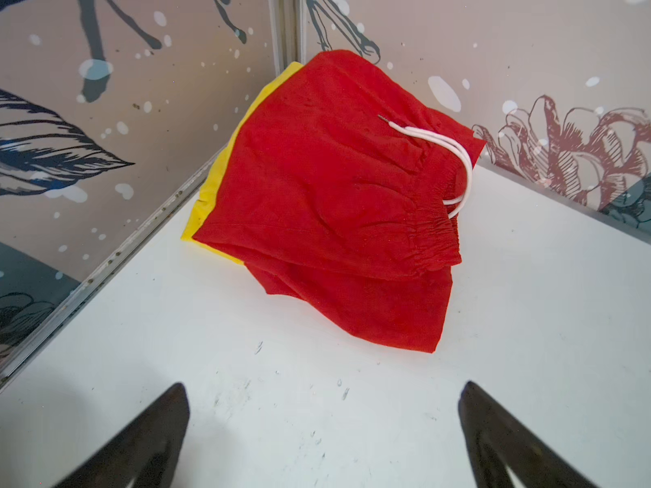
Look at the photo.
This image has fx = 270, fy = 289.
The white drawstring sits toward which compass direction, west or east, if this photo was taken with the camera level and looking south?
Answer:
west
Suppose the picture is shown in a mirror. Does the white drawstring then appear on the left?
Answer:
yes
